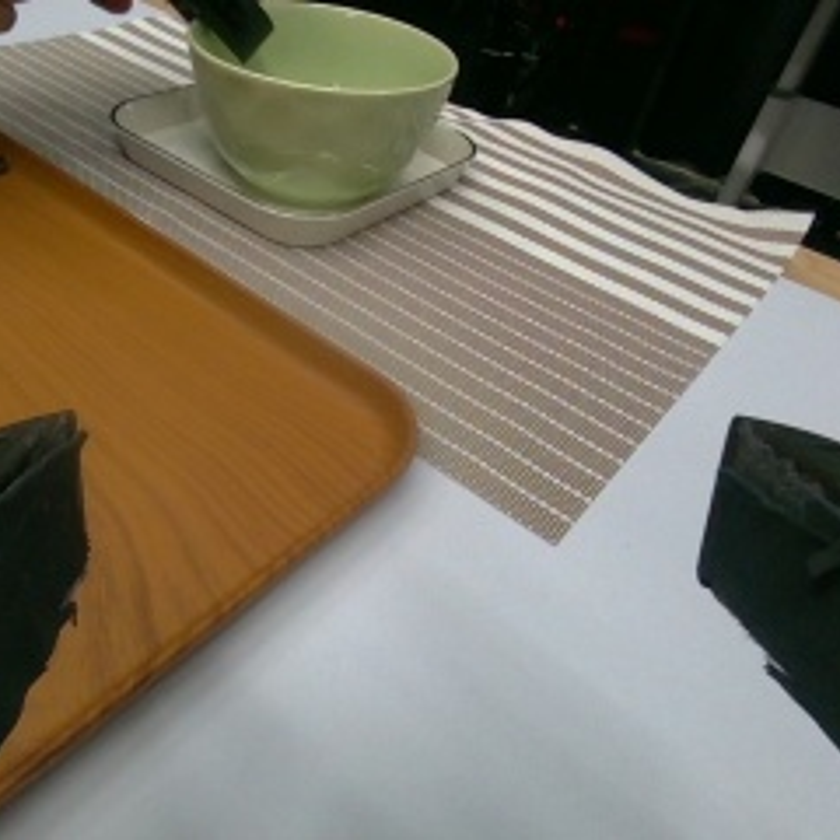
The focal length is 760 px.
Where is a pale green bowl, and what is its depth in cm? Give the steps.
Location: (320, 113)
Edge pixels: (201, 105), (439, 105)
Apparent span = 439 - 201 = 238 px
Real span ≈ 10.4 cm
Depth = focal length · real span / apparent span = 760 · 10.4 / 238 = 33.2 cm
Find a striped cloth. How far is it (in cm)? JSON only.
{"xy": [544, 299], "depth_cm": 33.0}
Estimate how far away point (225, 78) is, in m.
0.32
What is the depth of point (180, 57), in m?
0.50
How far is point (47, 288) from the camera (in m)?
0.29
